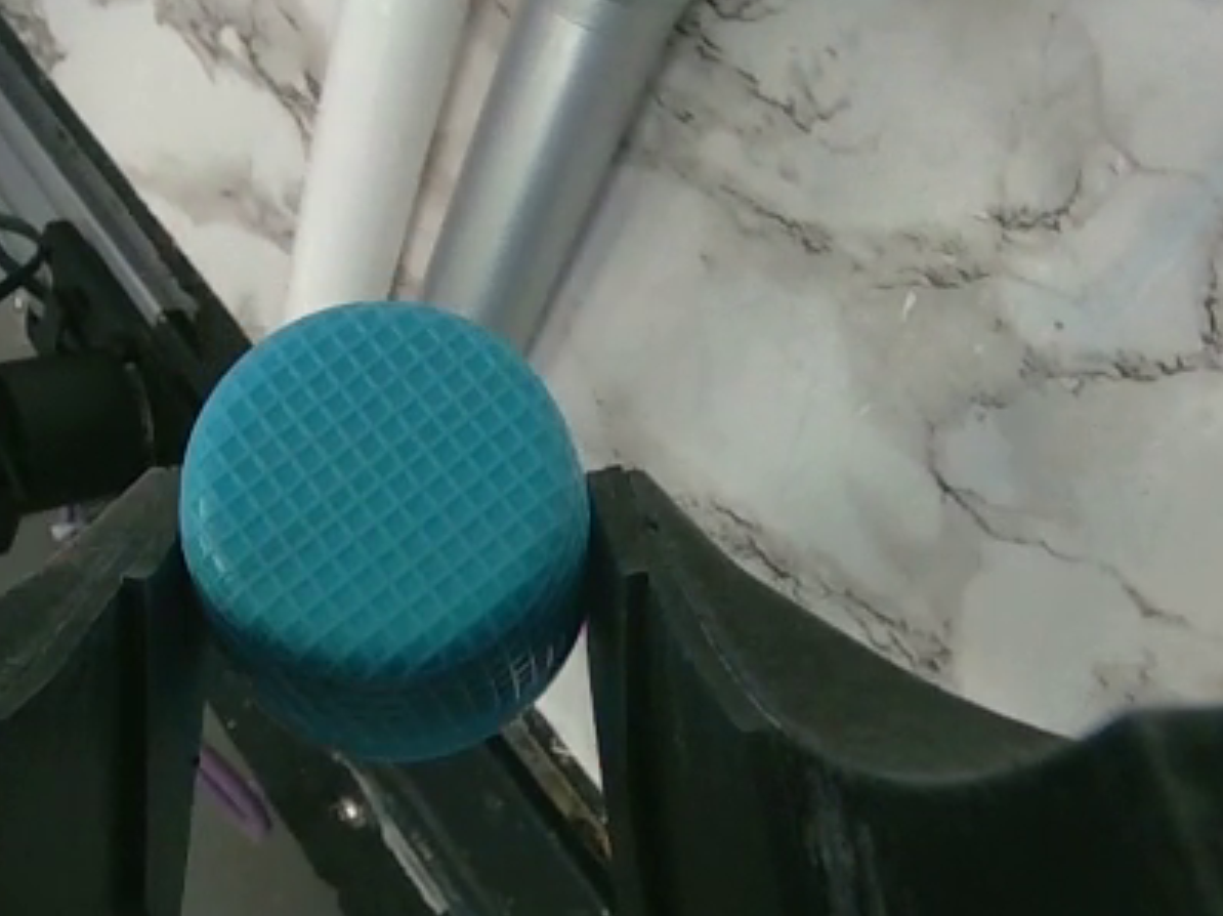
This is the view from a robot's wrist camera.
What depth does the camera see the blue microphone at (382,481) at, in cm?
~11.0 centimeters
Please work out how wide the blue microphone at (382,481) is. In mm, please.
~37 millimeters
